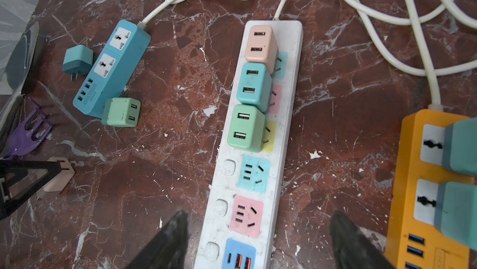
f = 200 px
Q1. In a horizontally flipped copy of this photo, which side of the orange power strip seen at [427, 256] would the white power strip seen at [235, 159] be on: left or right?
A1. right

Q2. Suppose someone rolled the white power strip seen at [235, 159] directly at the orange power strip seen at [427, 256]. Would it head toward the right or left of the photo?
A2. right

